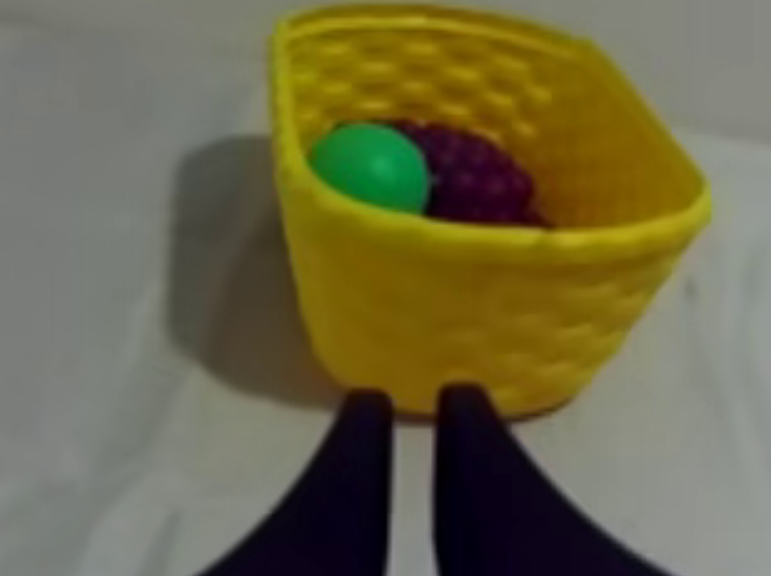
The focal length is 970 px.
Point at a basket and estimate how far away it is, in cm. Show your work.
Position in the image: (440, 302)
Opposite edges: (283, 210), (709, 210)
Apparent size = 709 - 283 = 426 px
Physical size ≈ 17.9 cm
Distance from the camera = focal length × physical size / apparent size = 970 × 17.9 / 426 = 40.8 cm
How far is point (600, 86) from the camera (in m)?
0.532
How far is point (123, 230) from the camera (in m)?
0.519
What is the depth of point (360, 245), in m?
0.372
